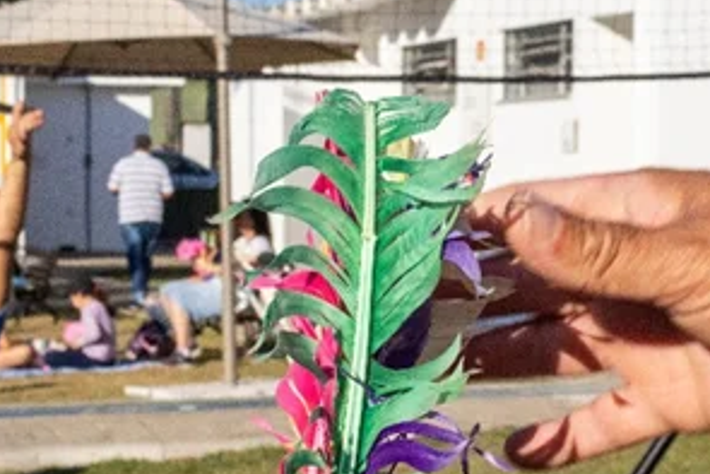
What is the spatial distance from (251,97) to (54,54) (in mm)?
8432

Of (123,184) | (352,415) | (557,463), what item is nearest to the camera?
(352,415)

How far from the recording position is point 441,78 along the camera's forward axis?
185 inches

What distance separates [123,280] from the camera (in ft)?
86.2

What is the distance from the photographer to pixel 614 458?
1107cm

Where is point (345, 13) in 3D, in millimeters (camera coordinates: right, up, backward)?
(-125, 2725, -22253)

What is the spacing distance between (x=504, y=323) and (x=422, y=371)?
2.16 feet

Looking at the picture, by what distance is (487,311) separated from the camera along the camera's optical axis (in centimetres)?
236

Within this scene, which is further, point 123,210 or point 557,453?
point 123,210

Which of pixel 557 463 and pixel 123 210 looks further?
pixel 123 210

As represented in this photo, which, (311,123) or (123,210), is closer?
(311,123)

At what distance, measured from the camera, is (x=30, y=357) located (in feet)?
49.3

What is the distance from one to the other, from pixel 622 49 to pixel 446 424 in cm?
1514

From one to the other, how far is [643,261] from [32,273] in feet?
57.9

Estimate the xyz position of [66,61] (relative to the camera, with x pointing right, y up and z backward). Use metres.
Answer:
(-2.77, 1.68, -17.28)

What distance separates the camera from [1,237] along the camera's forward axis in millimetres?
5065

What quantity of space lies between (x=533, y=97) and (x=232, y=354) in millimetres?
6343

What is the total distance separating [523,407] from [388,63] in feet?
29.3

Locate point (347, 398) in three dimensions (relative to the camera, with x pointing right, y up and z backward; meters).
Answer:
(-0.01, -0.15, -1.73)

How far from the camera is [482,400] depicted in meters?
12.4

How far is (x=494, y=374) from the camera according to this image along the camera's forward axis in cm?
246

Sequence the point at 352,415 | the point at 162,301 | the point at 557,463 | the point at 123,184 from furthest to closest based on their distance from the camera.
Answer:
the point at 123,184 → the point at 162,301 → the point at 557,463 → the point at 352,415

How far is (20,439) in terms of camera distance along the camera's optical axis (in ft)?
35.9
